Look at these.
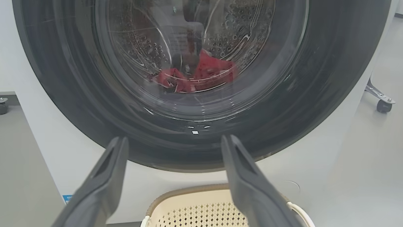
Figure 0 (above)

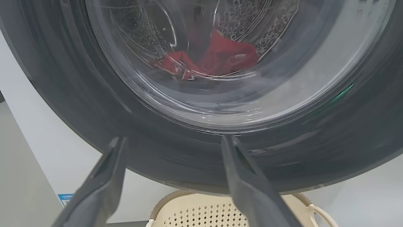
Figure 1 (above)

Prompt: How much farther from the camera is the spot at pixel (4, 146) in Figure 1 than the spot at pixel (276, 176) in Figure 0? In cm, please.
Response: 12.5 centimetres

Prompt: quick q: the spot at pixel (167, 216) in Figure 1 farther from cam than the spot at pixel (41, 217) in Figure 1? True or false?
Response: false

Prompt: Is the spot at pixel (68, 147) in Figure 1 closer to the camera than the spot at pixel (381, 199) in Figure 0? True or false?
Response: true

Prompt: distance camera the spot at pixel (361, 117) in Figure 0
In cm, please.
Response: 89.8 centimetres

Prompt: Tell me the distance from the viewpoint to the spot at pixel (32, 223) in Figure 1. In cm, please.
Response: 47.8 centimetres

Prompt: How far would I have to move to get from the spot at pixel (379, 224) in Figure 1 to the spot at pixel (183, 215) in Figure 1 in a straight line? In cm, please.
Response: 40.2 centimetres

